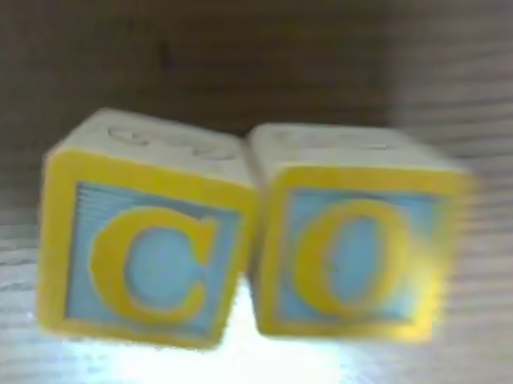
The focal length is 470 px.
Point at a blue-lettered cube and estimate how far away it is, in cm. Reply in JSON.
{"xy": [149, 194], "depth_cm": 6.4}
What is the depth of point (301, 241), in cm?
7.0
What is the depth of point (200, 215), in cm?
6.6
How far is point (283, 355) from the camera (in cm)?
11.7
